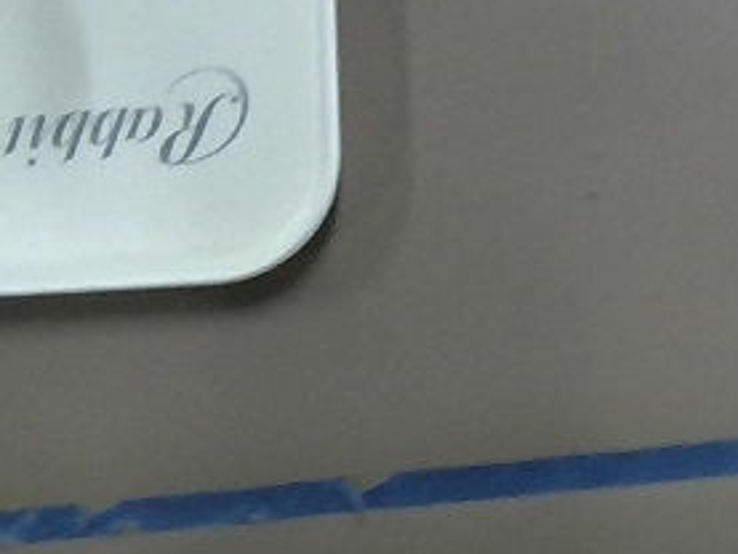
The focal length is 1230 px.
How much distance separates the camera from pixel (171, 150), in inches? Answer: I'd estimate 14.2 in.
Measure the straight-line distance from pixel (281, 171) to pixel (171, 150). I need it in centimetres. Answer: Looks like 3.3 cm.
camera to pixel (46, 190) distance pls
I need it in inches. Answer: About 14.5 in from the camera.
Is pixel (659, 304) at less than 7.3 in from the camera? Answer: No.
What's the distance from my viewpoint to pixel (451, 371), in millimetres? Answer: Close to 339 mm.
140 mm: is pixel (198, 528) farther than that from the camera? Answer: Yes.
